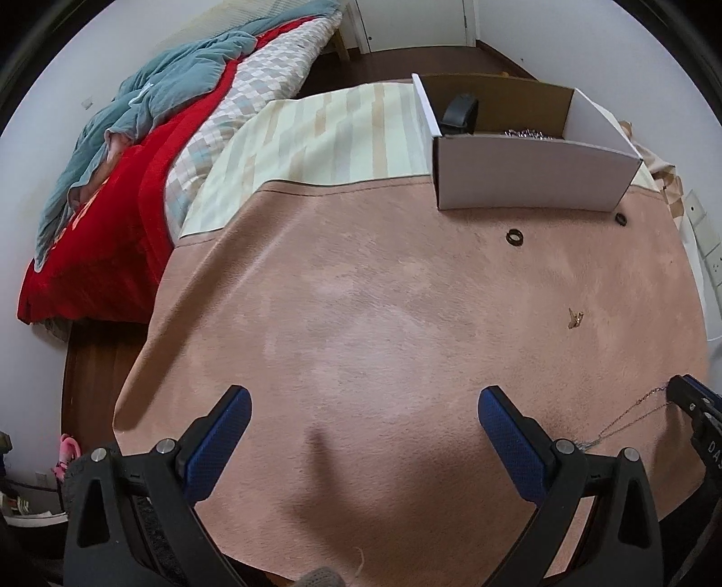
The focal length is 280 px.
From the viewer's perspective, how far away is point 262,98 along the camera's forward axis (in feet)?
1.304

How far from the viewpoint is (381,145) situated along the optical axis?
0.796ft

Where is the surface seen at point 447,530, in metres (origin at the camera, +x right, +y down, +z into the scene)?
(0.049, 0.131, 0.117)

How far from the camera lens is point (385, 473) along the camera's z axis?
139 mm

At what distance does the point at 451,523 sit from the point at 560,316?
0.148 m

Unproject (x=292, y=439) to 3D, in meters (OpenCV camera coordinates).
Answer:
(-0.045, 0.084, 0.158)

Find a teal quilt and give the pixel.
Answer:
[172, 81]

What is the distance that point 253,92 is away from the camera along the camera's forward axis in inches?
15.69

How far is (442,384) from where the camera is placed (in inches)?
6.03

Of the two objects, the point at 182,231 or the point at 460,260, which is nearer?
the point at 460,260

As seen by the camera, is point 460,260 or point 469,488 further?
point 460,260

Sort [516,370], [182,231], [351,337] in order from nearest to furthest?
[516,370] → [351,337] → [182,231]

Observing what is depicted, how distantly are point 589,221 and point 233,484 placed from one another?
34.9cm

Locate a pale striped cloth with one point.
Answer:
[334, 136]

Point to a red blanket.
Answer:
(113, 217)

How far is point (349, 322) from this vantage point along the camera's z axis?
0.593 feet

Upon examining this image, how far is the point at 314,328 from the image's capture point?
184 mm

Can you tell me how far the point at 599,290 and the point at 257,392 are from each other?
10.18 inches

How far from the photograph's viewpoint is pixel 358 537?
4.91 inches

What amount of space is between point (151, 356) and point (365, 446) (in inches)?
7.44

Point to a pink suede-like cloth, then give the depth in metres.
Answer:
[384, 316], 0.178 metres
